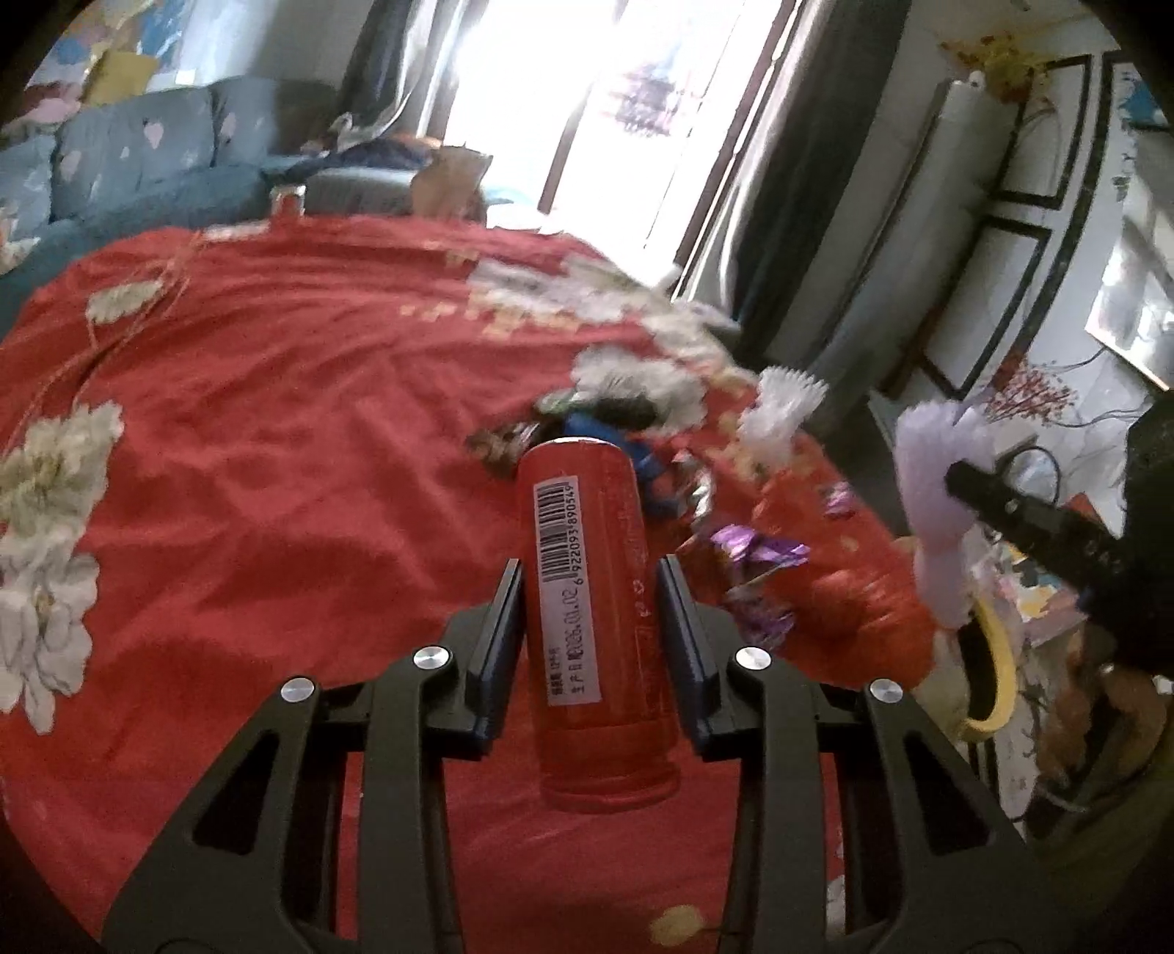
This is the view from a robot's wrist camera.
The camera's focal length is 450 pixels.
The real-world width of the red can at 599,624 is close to 2.9 centimeters.
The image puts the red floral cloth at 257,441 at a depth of 19.0 centimeters.
